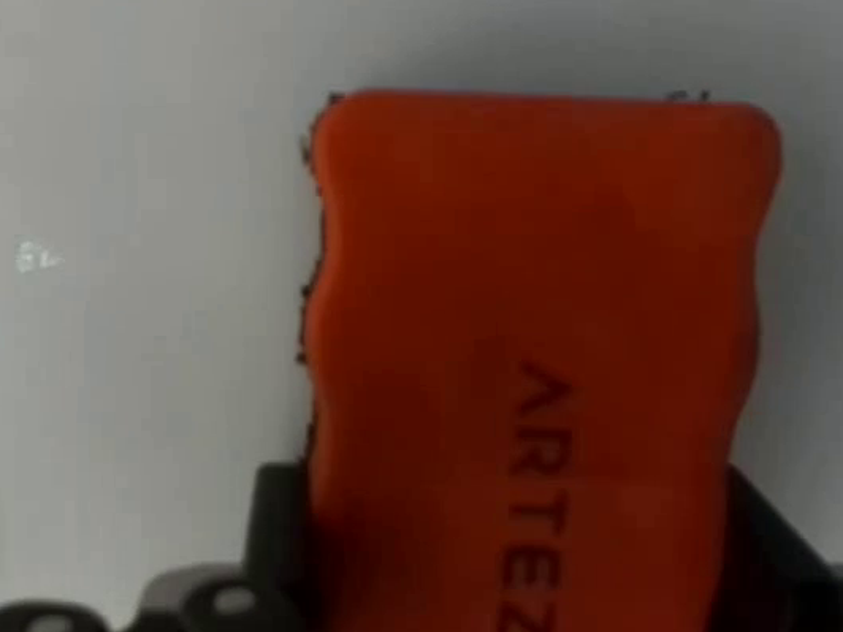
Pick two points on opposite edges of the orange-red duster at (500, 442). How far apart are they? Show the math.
True span ≈ 5.0 cm
Edge pixels: (312, 435), (727, 452)
Apparent span = sqrt((727 - 312)^2 + (452 - 435)^2) = 415 px
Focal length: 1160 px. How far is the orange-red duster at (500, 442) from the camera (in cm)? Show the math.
Distance = focal length * true span / apparent span = 1160 * 5.0 / 415 = 14.0 cm
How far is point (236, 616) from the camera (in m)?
0.120
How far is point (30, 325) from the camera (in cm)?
15.8
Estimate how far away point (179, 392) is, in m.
0.163
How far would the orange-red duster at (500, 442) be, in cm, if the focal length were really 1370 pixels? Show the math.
Distance = focal length * true span / apparent span = 1370 * 5.0 / 415 = 16.5 cm
